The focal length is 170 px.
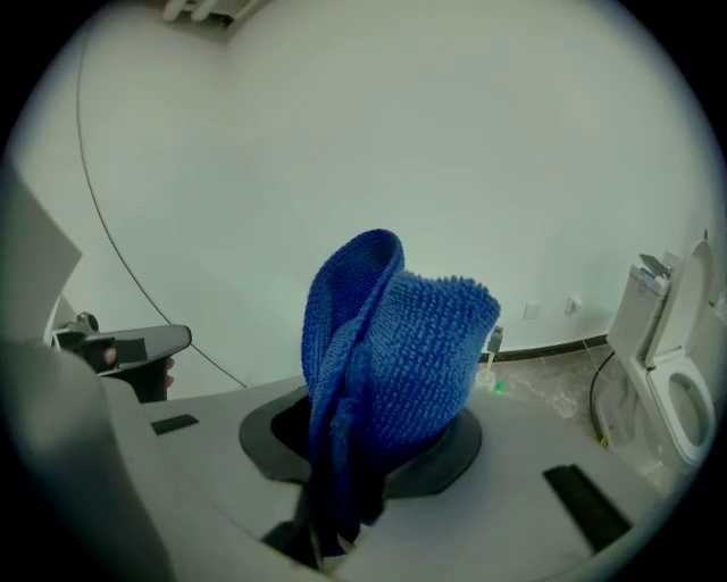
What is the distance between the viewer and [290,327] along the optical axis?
38.55 inches

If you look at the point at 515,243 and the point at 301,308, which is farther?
the point at 301,308

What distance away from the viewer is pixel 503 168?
0.445m

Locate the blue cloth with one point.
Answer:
(393, 342)

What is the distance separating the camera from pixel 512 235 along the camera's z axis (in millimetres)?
544

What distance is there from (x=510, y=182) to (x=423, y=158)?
34.3cm

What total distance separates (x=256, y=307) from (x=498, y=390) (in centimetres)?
118.1

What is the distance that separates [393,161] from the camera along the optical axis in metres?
0.564

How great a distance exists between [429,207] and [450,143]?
25.4 centimetres

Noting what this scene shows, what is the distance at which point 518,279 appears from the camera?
1.997 feet

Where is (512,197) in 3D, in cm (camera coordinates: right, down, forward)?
(56.2, -34.3, 48.0)

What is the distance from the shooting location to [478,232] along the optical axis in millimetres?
591

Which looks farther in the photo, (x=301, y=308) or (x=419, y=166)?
(x=301, y=308)

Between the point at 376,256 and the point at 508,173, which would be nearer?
the point at 376,256

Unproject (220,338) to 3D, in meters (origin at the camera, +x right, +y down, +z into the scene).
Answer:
(-0.629, 0.221, 0.613)

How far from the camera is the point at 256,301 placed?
807mm

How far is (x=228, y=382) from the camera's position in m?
0.599

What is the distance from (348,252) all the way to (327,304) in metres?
0.025
